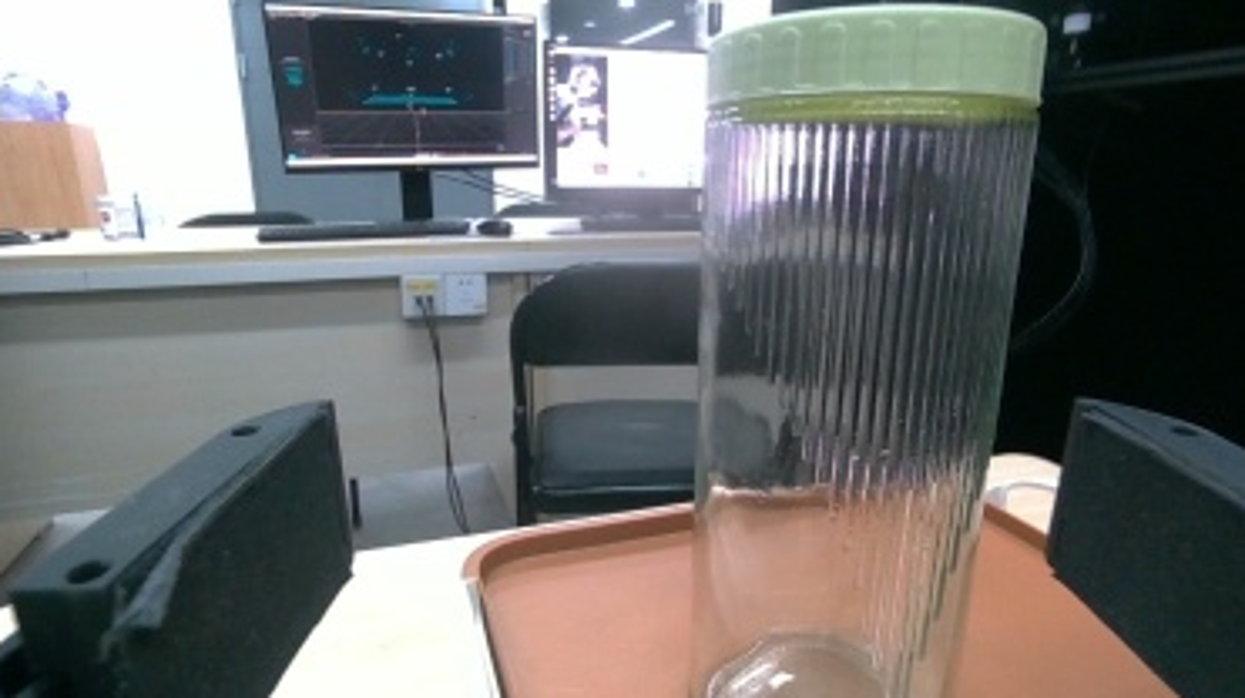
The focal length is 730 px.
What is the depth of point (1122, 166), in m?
1.303
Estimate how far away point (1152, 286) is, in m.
1.267
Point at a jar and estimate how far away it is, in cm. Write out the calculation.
Position in the image: (864, 427)
Edges: (703, 385), (998, 397)
Size in pixels = sqrt((998 - 703)^2 + (397 - 385)^2) = 295 px
Physical size: about 7.1 cm
Distance from the camera = focal length * physical size / size in pixels = 730 * 7.1 / 295 = 17.6 cm
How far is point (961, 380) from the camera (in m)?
0.166
